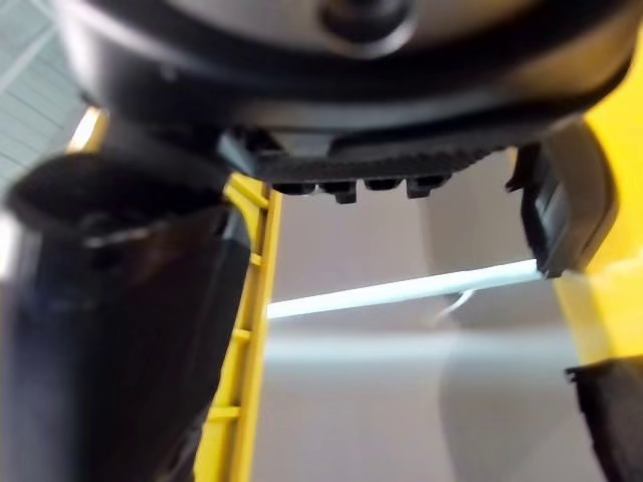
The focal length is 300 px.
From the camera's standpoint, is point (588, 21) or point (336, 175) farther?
point (336, 175)

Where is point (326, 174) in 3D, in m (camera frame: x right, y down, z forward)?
(-0.001, -0.017, 0.071)

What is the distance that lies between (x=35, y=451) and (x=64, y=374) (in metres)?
0.019

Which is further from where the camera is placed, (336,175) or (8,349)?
(336,175)

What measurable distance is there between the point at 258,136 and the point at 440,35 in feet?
0.108

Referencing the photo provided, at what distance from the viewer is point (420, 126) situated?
0.174 feet

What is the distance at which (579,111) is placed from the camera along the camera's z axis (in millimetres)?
53

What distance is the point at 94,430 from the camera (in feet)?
0.146

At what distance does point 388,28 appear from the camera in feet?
0.149

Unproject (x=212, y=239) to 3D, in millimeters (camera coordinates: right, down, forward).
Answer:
(-23, -2, 61)

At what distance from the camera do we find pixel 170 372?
2.18 inches

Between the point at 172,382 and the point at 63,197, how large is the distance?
0.117 ft

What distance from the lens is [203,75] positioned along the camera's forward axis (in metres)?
0.047

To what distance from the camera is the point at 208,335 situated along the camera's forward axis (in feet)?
0.210

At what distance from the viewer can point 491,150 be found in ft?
0.202

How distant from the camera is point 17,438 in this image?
0.147 feet

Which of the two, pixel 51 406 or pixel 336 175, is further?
pixel 336 175

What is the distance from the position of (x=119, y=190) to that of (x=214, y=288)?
2.5 cm

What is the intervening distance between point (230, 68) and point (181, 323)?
44 millimetres

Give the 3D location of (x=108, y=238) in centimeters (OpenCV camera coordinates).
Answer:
(-3.1, -0.2, 4.3)
